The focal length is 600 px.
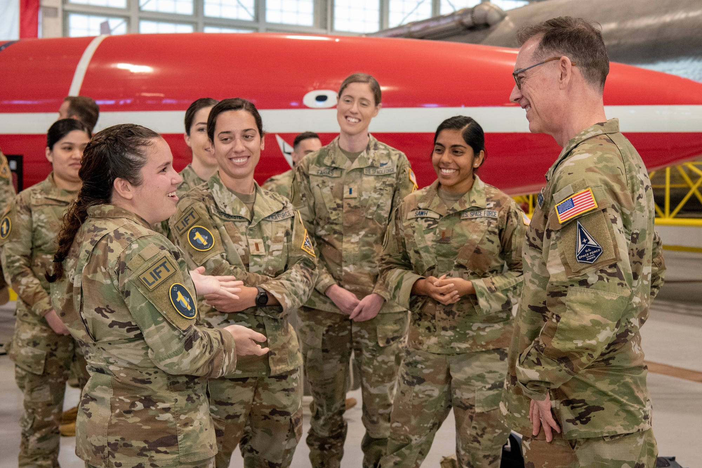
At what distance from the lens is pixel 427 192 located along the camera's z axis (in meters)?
2.58

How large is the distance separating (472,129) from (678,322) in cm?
512

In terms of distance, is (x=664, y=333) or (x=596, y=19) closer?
(x=664, y=333)

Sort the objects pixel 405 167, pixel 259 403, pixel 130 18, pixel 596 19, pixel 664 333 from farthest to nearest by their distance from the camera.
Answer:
pixel 130 18 → pixel 596 19 → pixel 664 333 → pixel 405 167 → pixel 259 403

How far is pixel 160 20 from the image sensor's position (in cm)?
1698

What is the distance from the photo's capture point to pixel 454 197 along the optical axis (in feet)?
8.36

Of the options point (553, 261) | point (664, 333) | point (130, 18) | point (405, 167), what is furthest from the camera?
point (130, 18)

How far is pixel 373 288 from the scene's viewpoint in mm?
2924

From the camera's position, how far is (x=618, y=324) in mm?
1457

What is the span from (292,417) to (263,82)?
3296 millimetres

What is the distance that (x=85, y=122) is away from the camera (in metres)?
3.92

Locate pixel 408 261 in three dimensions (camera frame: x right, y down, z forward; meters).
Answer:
(0.25, 0.12, 2.67)

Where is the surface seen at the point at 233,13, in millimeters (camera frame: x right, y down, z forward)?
(-3502, -6564, 17953)

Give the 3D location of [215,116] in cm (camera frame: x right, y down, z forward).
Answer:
(-55, -47, 242)

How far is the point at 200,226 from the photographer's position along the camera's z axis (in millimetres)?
2266

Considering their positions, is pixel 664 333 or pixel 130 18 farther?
pixel 130 18

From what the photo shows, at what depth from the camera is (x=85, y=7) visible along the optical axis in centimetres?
1625

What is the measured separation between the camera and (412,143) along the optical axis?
4.88m

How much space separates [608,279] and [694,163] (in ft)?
31.7

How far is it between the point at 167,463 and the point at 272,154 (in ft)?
11.6

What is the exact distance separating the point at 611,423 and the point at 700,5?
8633mm

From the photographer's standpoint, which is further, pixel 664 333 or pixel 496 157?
pixel 664 333

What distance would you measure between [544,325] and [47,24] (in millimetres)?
17103
